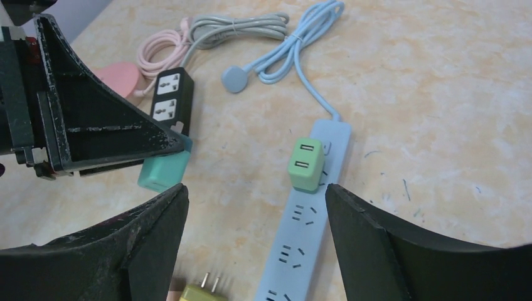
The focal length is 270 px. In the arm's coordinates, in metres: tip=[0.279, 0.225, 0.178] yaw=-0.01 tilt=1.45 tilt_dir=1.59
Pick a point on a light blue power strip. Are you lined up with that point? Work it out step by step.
Light blue power strip: at (290, 263)
Spot straight below the gripper: (295, 248)
Offset right in the picture ~ -0.005 m
Offset up in the picture ~ -0.013 m
Picture right, in the arm's axes = (cos(yaw), sin(yaw)) = (cos(-0.01), sin(-0.01)) = (1.000, -0.010)
Picture up, in the arm's axes = (-sin(yaw), cos(yaw)) = (0.010, 1.000)
Move = offset right * picture right + offset up * picture up = -0.005 * (1.000, -0.010) + (-0.013) * (0.010, 1.000) = (-0.005, -0.013) m
New position = tip + move = (0.279, 0.225) + (-0.005, -0.013) = (0.274, 0.212) m
Length of the move = sqrt((-0.005)**2 + (-0.013)**2) = 0.014 m
Lined up (within 0.02 m)? 0.014 < 0.02, so yes
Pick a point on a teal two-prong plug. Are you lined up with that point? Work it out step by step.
Teal two-prong plug: at (307, 159)
Spot straight below the gripper: (295, 248)
Offset right in the picture ~ 0.023 m
Offset up in the picture ~ 0.066 m
Picture right, in the arm's axes = (cos(yaw), sin(yaw)) = (cos(-0.01), sin(-0.01)) = (1.000, -0.010)
Picture up, in the arm's axes = (-sin(yaw), cos(yaw)) = (0.010, 1.000)
Move = offset right * picture right + offset up * picture up = 0.023 * (1.000, -0.010) + 0.066 * (0.010, 1.000) = (0.024, 0.066) m
New position = tip + move = (0.279, 0.225) + (0.024, 0.066) = (0.303, 0.291) m
Length of the move = sqrt(0.024**2 + 0.066**2) = 0.070 m
Lined up (within 0.02 m)? 0.070 >= 0.02, so no
